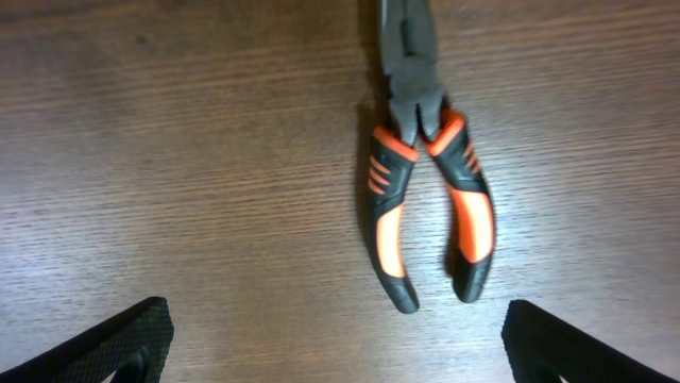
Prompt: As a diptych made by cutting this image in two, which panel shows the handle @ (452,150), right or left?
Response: right

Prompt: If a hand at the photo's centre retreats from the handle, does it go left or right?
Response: left

